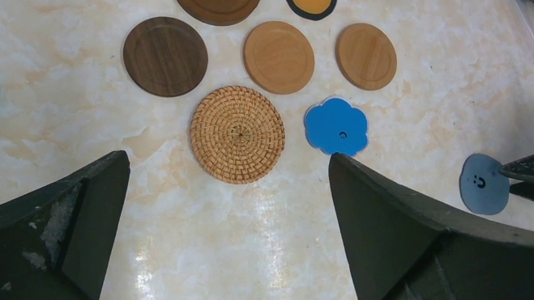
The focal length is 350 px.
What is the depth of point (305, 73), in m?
0.420
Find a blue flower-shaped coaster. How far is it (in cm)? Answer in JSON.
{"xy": [335, 123], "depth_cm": 42.3}
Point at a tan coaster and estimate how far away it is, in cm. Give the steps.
Location: (236, 129)
Opposite edges: (202, 100), (271, 169)
Span in pixels = √((271 − 202)² + (169 − 100)²) = 98 px
Real span ≈ 10.7 cm
Depth = focal length × real span ÷ span in pixels = 350 × 10.7 ÷ 98 = 38.2 cm
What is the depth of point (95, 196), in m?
0.114
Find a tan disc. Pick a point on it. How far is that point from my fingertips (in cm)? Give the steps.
Where the fingertips would meet: pixel (226, 162), depth ≈ 14.9 cm
Tan disc: pixel (279, 52), depth ≈ 41.5 cm
Ahead = object depth − fingertip depth = 41.5 − 14.9 = 26.6 cm
Right of the fingertips ≈ 6.3 cm
Down from the fingertips ≈ -9.7 cm
Distance = √(ahead² + right² + down²) = √(26.6² + 6.3² + (-9.7)²) = 29.0 cm
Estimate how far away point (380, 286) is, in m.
0.099
